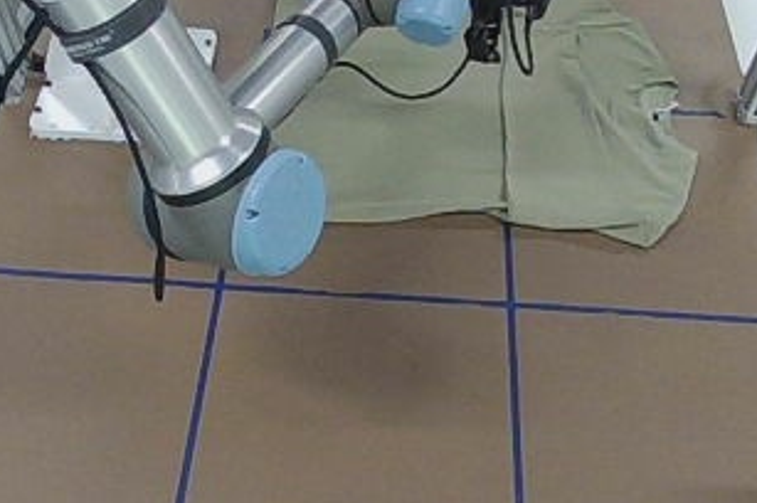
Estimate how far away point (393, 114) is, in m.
1.451
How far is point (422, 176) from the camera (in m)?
1.377
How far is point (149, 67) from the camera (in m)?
0.719
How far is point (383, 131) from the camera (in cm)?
142.1
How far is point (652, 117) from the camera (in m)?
1.442
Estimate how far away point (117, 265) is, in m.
1.272
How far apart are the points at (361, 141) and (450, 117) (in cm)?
15.4
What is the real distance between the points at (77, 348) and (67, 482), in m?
0.190
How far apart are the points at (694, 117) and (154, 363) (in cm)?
93.1
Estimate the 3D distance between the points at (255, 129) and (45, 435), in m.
0.531
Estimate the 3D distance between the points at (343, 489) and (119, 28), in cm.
60.1
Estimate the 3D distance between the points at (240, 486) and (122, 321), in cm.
29.3
